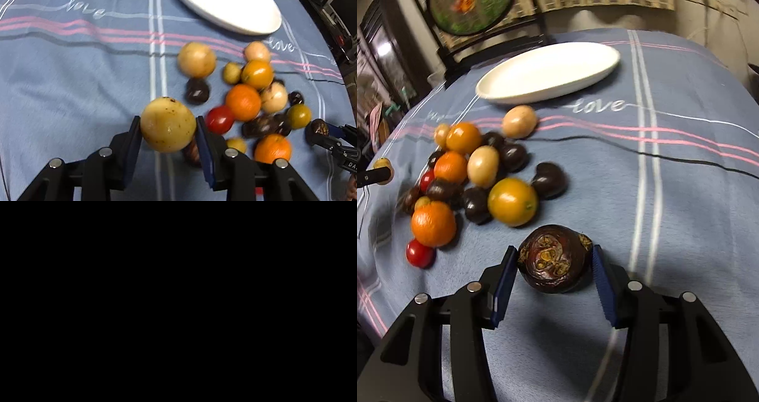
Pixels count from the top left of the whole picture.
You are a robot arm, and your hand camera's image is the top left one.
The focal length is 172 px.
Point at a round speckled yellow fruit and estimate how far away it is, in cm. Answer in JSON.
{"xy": [168, 130], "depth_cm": 9.7}
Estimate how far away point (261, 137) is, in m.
0.171
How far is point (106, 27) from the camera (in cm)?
22.7
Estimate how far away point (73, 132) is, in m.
0.150
